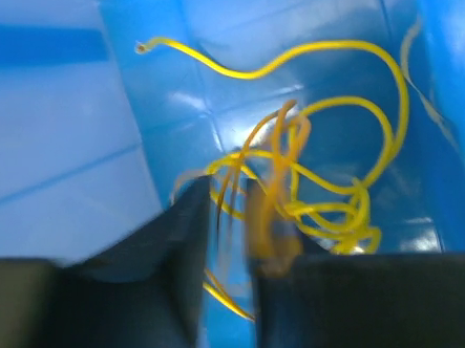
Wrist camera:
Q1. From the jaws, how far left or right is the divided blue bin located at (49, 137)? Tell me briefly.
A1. Close to 6.6 cm left.

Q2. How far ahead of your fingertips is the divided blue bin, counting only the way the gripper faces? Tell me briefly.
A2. Approx. 1.5 cm.

